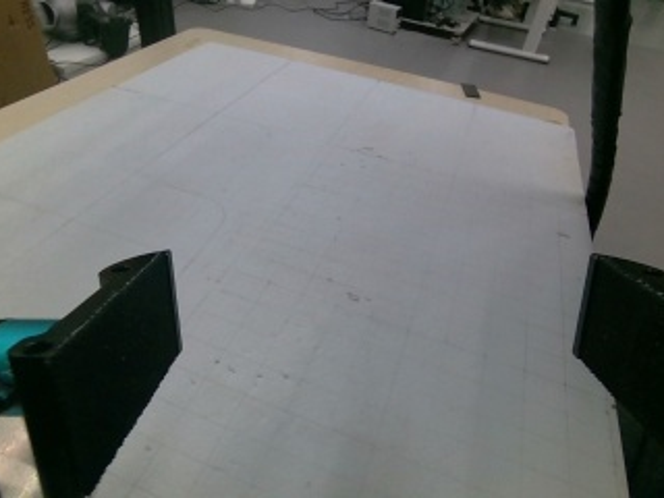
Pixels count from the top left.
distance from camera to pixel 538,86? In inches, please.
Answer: 99.8 in
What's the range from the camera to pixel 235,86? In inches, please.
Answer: 21.0 in
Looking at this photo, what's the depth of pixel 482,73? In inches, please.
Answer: 102.0 in
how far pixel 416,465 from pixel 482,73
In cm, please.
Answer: 275.0 cm
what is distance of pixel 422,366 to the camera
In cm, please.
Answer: 26.4 cm
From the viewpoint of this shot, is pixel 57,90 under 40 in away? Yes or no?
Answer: Yes
